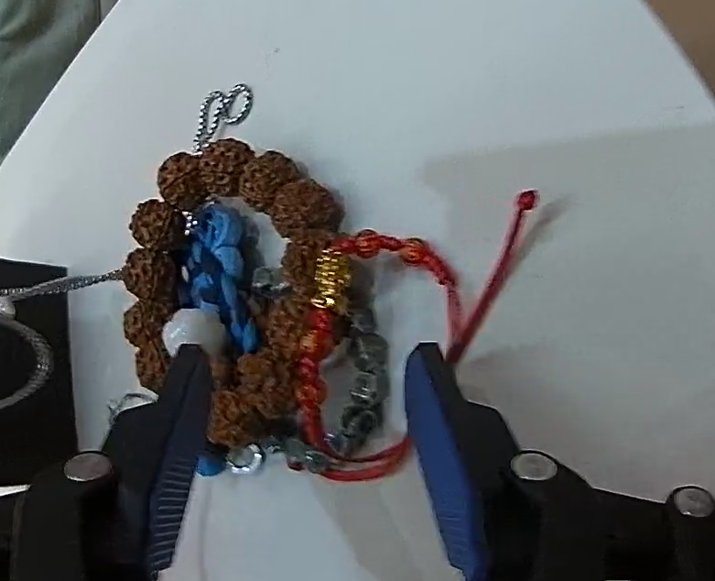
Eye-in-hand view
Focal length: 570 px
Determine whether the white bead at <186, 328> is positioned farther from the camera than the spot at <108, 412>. Nope
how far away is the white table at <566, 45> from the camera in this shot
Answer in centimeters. 12.0 centimeters
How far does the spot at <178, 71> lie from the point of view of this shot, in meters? 0.220 meters
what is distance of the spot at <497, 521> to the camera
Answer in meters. 0.077 meters
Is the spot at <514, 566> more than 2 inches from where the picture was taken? Yep
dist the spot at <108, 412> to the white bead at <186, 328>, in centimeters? 10.8 centimeters
